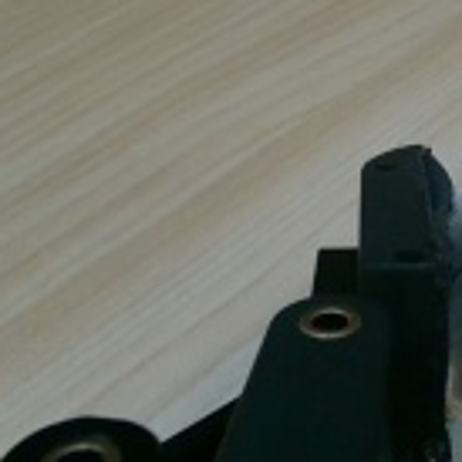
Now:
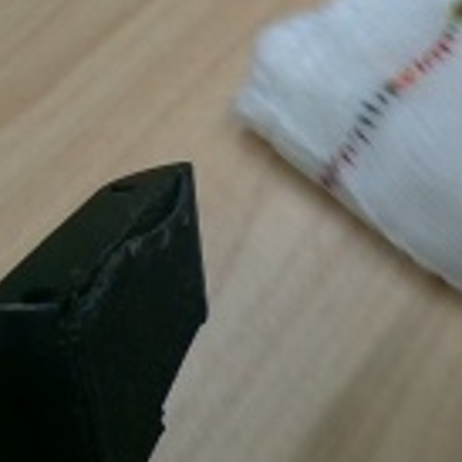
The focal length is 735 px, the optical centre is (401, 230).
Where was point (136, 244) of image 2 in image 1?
on the gripper
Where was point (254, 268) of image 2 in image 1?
out of view
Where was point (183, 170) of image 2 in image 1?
on the gripper
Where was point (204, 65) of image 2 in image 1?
out of view
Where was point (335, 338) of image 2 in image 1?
out of view
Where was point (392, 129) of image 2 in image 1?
out of view
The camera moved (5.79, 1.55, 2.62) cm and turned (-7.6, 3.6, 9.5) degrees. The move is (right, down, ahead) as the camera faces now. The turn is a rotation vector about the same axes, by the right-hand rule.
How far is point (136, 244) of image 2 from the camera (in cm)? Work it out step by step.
Same point in image 1: it moves with the camera, so can't triangulate
Estimated depth ≈ 8.1 cm
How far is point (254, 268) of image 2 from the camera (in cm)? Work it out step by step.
Same point in image 1: out of view, so can't triangulate
Estimated depth ≈ 14.4 cm
